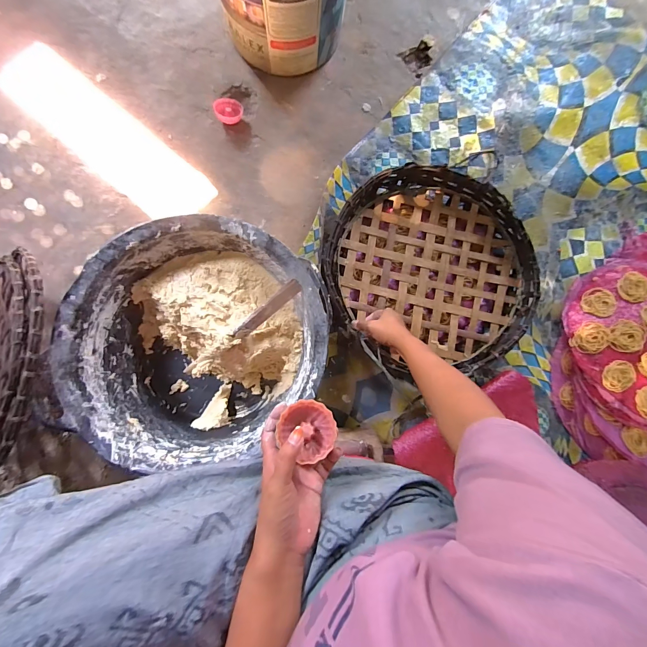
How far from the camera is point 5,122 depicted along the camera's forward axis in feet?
2.32

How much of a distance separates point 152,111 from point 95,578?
853 mm

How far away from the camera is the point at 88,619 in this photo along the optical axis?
246 millimetres

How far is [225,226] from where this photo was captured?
1.803 ft

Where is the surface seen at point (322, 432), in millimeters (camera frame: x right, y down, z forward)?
(-1, 120, 357)

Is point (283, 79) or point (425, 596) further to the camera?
point (283, 79)

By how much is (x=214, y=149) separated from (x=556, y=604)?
859mm

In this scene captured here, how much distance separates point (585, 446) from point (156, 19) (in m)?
1.39

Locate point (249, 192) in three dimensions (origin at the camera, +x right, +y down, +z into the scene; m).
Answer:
(-0.167, -0.294, 0.731)

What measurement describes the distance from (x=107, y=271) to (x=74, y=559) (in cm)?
41.7

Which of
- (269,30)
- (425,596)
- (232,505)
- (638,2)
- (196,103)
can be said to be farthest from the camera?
(638,2)

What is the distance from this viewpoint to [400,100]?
0.78 m

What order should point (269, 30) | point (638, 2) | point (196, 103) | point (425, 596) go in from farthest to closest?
point (638, 2), point (196, 103), point (269, 30), point (425, 596)

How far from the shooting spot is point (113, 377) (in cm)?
57.5

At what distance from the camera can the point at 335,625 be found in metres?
0.23

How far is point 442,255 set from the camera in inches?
28.60

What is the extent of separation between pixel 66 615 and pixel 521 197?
1.00 meters

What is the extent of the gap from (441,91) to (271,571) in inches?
39.34

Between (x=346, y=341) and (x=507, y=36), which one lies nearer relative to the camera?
(x=346, y=341)

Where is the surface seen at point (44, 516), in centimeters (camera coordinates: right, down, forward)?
(-24.9, 17.2, 28.9)

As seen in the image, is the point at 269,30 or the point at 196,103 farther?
the point at 196,103

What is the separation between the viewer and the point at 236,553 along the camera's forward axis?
0.31 m

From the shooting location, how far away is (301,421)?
1.171 feet
